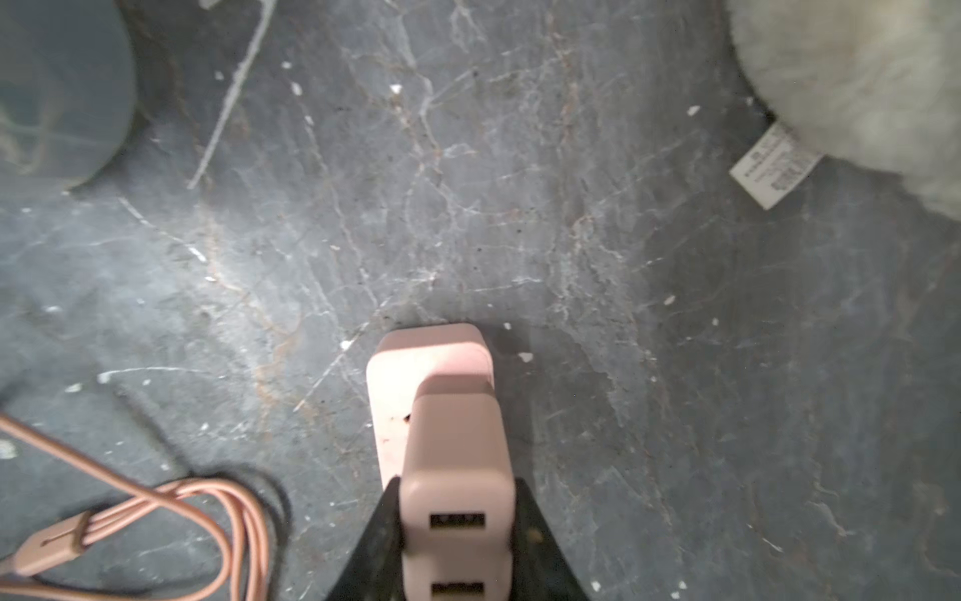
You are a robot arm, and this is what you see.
Q: If the two were slid sideways, each keeping its distance from the camera, until they overlapped in the picture, which of the power strip at [431, 354] or the pink adapter at [457, 458] would be on top?
A: the pink adapter
Q: If y grows downward from the top of the photo, does the pink adapter at [457, 458] have a bigger y than the power strip at [431, 354]?
A: yes
